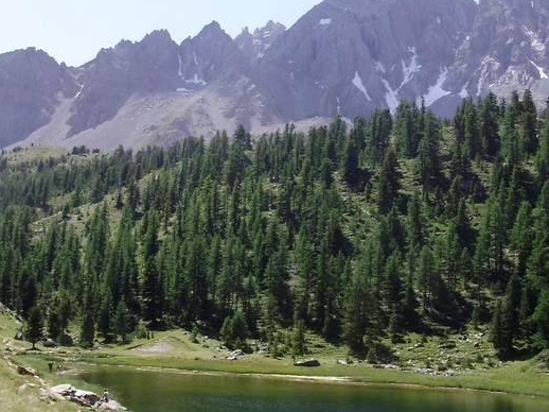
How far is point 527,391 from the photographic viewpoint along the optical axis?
75.0m

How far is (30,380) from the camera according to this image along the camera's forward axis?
47.2 metres

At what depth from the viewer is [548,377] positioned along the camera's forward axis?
8297 centimetres

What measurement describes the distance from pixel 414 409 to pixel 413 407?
1.45 m

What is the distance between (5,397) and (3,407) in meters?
3.96

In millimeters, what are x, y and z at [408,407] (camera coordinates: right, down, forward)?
(14558, 21873, 63824)

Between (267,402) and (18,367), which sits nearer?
(18,367)

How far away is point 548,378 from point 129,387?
2255 inches

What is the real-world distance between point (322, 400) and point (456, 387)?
84.6 ft

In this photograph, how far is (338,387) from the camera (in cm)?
8108

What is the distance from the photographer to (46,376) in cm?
6659

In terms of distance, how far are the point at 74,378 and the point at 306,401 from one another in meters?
29.0

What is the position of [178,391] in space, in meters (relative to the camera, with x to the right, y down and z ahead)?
(-11.61, 22.04, 68.04)

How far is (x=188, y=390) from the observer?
69.4m

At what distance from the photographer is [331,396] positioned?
7001 centimetres

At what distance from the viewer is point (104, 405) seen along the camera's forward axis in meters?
49.9

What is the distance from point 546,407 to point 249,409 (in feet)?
107

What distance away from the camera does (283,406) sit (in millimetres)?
61341

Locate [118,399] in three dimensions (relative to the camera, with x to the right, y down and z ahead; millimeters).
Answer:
(-16213, 19850, 58248)
